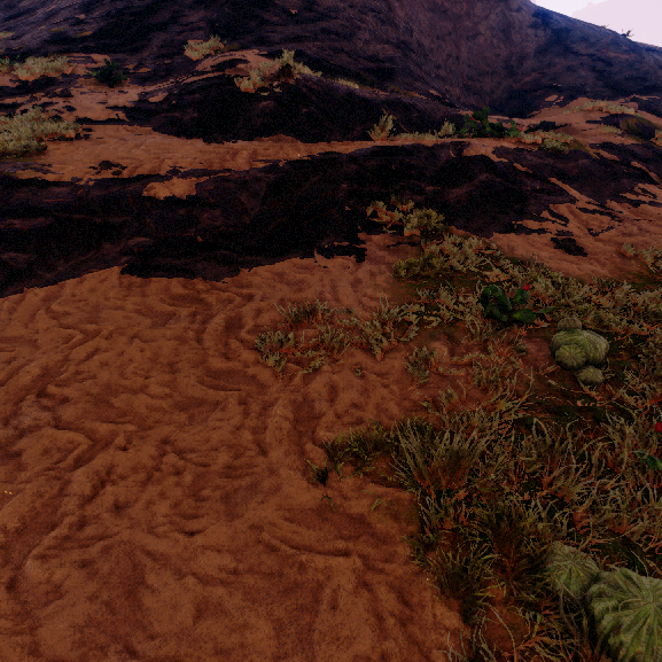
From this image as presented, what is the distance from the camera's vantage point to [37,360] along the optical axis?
9.54ft

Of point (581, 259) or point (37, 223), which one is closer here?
point (37, 223)

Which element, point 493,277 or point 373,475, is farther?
point 493,277

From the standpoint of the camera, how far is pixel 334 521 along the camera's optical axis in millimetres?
1713

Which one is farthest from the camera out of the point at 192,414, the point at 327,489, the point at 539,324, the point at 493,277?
the point at 493,277

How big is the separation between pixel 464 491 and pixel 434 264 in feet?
9.65

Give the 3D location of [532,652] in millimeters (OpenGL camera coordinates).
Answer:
(662, -1051, -1205)

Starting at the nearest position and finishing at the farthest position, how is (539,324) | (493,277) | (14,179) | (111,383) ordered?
1. (111,383)
2. (539,324)
3. (493,277)
4. (14,179)

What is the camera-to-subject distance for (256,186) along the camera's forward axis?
16.4 ft

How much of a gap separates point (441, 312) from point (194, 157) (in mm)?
4445

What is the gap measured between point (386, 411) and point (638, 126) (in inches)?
502

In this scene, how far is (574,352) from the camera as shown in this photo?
2.53 m

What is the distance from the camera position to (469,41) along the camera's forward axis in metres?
14.2

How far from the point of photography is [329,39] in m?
10.4

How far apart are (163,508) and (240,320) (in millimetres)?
1984

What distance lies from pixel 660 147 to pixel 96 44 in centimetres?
1489

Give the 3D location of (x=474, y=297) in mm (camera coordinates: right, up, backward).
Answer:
(1465, 342, -3702)

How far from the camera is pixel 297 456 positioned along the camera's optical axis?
2.09 metres

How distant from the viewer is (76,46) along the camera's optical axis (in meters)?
9.84

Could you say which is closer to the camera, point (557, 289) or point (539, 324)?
point (539, 324)

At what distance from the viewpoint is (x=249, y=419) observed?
2362mm

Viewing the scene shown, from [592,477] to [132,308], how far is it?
382 cm

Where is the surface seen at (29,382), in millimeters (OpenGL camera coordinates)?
(-2166, -369, -2699)
